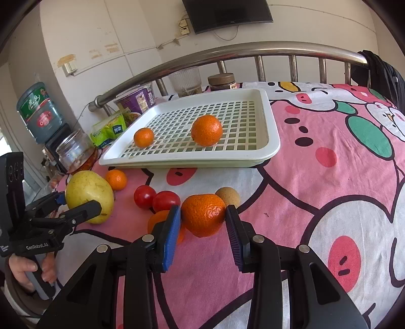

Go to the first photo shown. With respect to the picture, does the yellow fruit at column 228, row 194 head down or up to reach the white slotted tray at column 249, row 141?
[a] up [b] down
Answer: [a] up
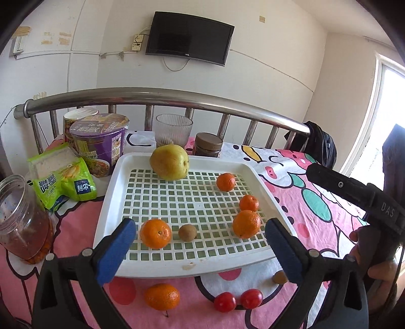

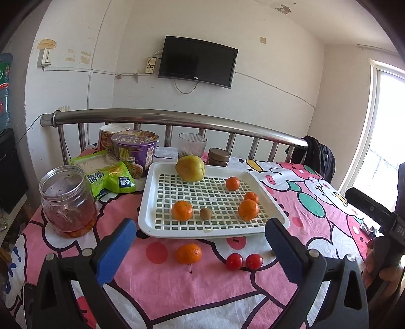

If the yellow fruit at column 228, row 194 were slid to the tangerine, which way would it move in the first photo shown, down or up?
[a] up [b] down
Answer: [a] up
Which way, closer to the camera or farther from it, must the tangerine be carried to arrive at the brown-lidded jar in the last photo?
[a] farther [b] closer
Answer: [a] farther
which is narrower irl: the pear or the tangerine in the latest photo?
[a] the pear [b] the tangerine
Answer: [b] the tangerine
